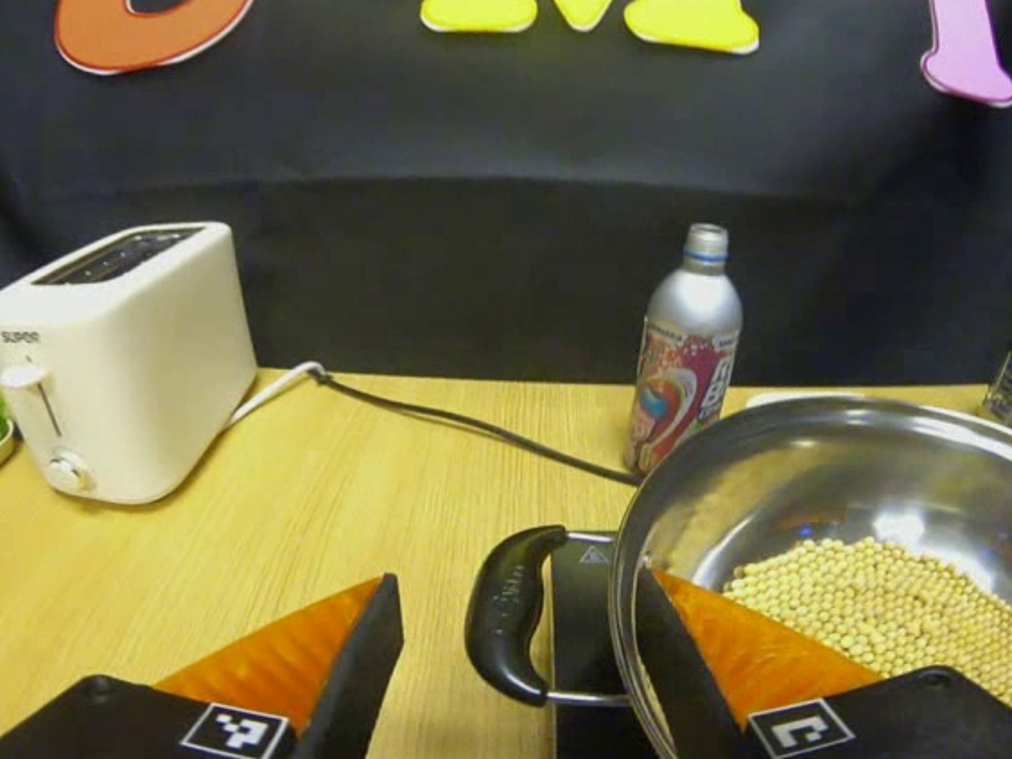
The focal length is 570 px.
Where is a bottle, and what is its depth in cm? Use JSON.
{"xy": [688, 350], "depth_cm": 31.9}
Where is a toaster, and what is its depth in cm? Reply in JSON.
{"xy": [122, 357], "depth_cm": 27.5}
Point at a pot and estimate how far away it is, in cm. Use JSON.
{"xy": [908, 533], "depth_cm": 22.4}
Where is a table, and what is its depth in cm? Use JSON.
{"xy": [137, 587], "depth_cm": 23.9}
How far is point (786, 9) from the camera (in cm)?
46.2
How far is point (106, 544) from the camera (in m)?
0.262
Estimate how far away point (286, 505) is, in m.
0.324
